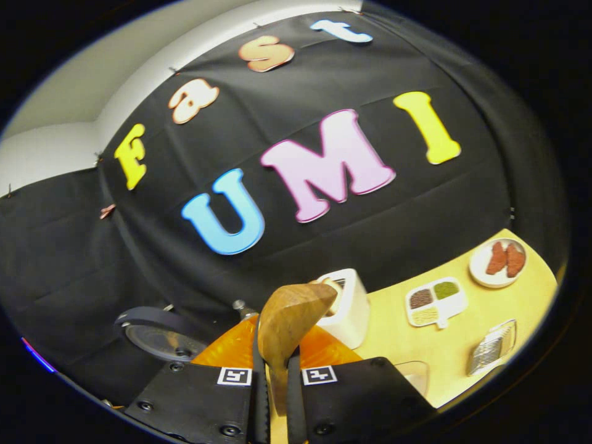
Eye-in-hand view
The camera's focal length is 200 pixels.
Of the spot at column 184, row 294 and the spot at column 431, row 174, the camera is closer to the spot at column 431, row 174.
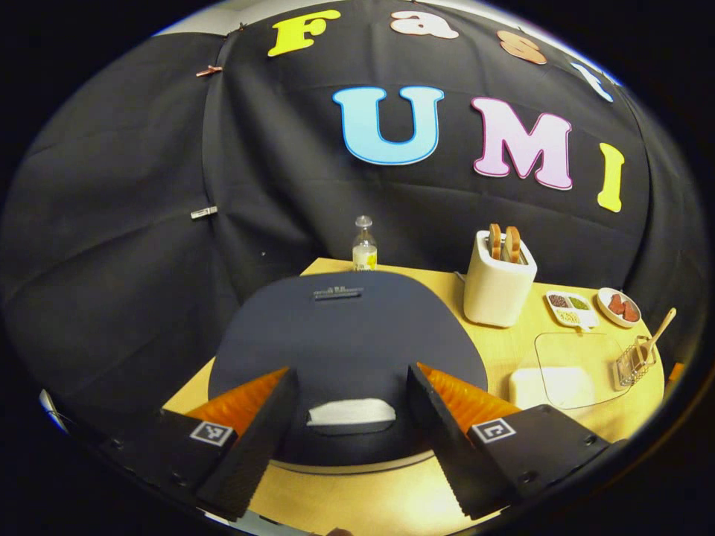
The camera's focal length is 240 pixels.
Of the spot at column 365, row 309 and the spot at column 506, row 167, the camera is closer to the spot at column 365, row 309.
